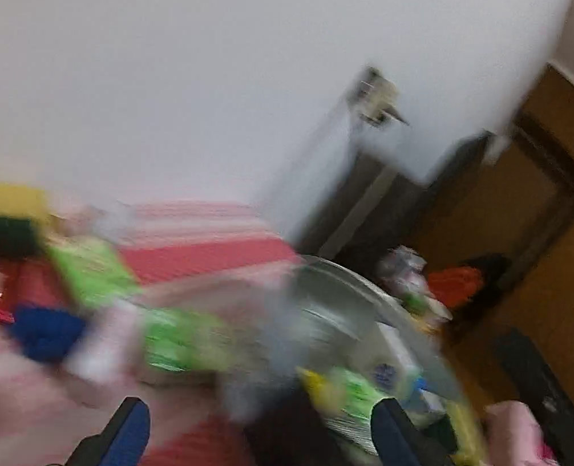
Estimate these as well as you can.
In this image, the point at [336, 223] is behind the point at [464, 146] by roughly 37.2 cm.
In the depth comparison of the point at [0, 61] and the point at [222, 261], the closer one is the point at [0, 61].
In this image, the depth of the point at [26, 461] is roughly 11.6 cm.
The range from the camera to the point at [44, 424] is 13.9 cm.
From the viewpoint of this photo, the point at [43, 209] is 18.6 cm away.
